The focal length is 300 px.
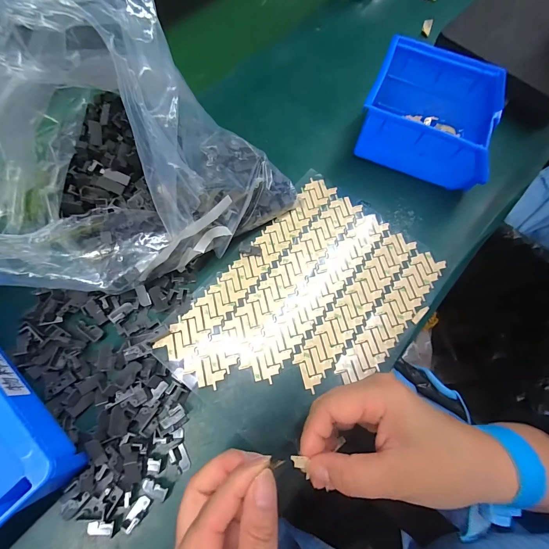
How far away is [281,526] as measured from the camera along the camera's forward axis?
11.86 inches

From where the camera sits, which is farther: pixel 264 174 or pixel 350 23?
pixel 350 23

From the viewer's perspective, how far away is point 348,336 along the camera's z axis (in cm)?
27.6

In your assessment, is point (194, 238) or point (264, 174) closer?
point (194, 238)

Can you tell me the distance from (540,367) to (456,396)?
174 mm

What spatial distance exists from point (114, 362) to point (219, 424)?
0.332ft

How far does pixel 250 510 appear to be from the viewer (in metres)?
0.156

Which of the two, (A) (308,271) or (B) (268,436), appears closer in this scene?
(B) (268,436)

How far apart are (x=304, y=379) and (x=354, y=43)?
0.427 metres

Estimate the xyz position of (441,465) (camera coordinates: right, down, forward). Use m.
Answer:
(0.090, 0.103, 0.163)

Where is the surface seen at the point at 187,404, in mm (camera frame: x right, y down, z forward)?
(-74, 110, 255)

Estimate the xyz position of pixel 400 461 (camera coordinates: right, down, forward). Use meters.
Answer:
(0.068, 0.101, 0.163)

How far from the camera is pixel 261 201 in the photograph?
28.6cm

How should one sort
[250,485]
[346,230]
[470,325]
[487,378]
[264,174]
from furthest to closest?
[470,325]
[487,378]
[346,230]
[264,174]
[250,485]

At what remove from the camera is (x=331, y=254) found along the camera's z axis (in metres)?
0.305

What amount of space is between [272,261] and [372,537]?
267mm

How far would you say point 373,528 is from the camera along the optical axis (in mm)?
278

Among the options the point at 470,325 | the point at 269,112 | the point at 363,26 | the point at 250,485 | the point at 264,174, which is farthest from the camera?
the point at 470,325

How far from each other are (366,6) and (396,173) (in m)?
0.281

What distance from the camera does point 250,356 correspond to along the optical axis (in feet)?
0.878

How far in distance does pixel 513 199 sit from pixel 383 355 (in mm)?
235

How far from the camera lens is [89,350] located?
0.860 ft

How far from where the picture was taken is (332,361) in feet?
0.881
